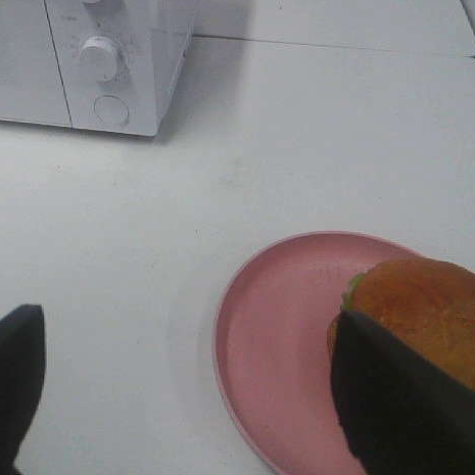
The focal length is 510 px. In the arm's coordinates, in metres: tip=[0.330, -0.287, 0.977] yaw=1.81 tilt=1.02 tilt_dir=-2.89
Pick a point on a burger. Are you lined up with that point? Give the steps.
Burger: at (439, 316)
Spot straight below the gripper: below the picture
Offset right in the picture: about 0.128 m
Offset up in the picture: about 0.069 m
Picture right, in the arm's axes = (cos(yaw), sin(yaw)) = (cos(1.81), sin(1.81)) = (-0.237, 0.972)
Picture up, in the arm's axes = (-sin(yaw), cos(yaw)) = (-0.972, -0.237)
Move = offset right * picture right + offset up * picture up = 0.128 * (-0.237, 0.972) + 0.069 * (-0.972, -0.237) = (-0.097, 0.108) m
Target = tip + move = (0.330, -0.287) + (-0.097, 0.108) = (0.233, -0.179) m
Distance to move = sqrt((-0.097)^2 + 0.108^2) = 0.145 m
Lined up (within 0.02 m)? 0.145 >= 0.02, so no
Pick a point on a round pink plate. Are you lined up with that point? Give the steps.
Round pink plate: at (276, 342)
Spot straight below the gripper: below the picture
Offset right in the picture: about 0.061 m
Offset up in the picture: about 0.103 m
Picture right, in the arm's axes = (cos(yaw), sin(yaw)) = (cos(1.81), sin(1.81)) = (-0.237, 0.972)
Picture up, in the arm's axes = (-sin(yaw), cos(yaw)) = (-0.972, -0.237)
Move = offset right * picture right + offset up * picture up = 0.061 * (-0.237, 0.972) + 0.103 * (-0.972, -0.237) = (-0.115, 0.035) m
Target = tip + move = (0.330, -0.287) + (-0.115, 0.035) = (0.215, -0.252) m
Distance to move = sqrt((-0.115)^2 + 0.035^2) = 0.120 m
Lined up (within 0.02 m)? 0.120 >= 0.02, so no
